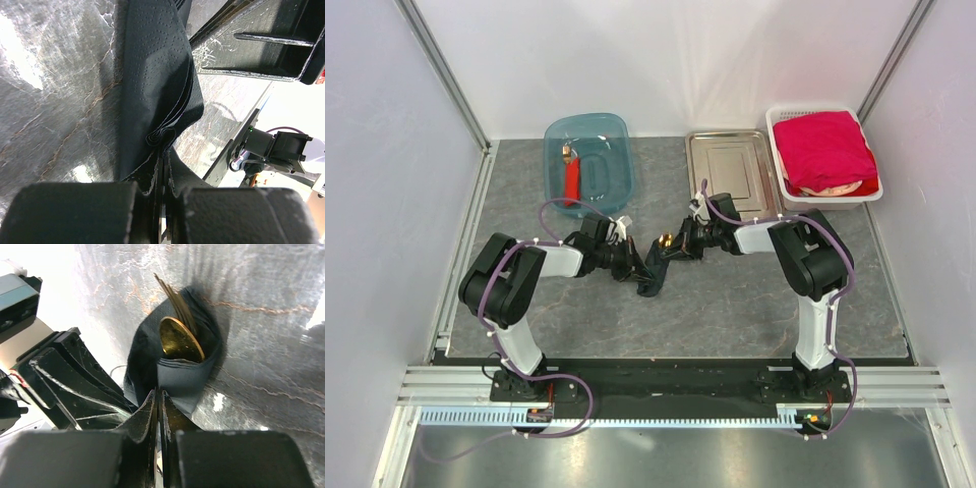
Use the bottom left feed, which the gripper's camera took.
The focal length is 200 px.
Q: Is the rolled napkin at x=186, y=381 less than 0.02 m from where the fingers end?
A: No
